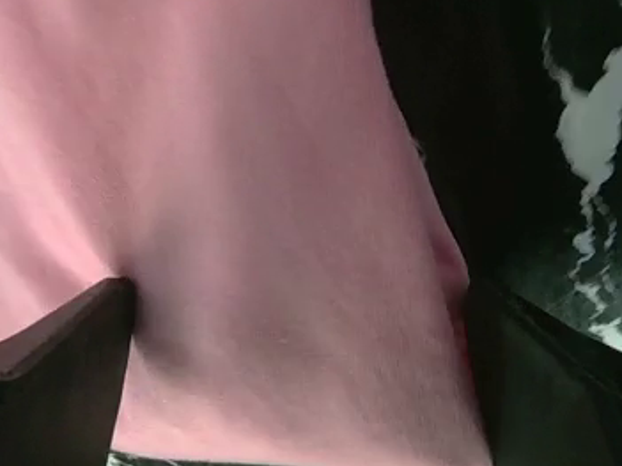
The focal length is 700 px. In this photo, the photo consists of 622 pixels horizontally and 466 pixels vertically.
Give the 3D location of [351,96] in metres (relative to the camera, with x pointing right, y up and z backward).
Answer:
(0.007, 0.022, -0.113)

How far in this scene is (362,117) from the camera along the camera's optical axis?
0.114 meters

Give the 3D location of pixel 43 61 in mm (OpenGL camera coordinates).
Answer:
(-52, 34, -133)

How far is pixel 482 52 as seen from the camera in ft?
0.408

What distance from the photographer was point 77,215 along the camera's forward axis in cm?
14.6

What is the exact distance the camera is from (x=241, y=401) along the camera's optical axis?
0.475 feet

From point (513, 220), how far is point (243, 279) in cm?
5.6

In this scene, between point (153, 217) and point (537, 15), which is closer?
point (537, 15)

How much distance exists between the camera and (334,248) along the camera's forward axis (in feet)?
0.409

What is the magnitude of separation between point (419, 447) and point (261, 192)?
5.8 centimetres

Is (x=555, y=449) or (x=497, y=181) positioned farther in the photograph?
(x=497, y=181)

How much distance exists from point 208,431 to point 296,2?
0.094m

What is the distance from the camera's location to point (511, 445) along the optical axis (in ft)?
0.392

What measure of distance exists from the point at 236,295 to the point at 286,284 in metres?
0.011

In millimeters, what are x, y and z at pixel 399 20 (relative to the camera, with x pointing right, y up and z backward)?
(16, 39, -127)

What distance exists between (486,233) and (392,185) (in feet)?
0.126

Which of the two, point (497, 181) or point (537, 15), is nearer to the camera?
point (537, 15)

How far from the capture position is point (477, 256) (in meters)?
0.151

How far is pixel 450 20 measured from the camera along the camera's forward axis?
0.123 metres

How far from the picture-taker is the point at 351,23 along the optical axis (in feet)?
0.359

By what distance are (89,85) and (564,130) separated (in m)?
0.090
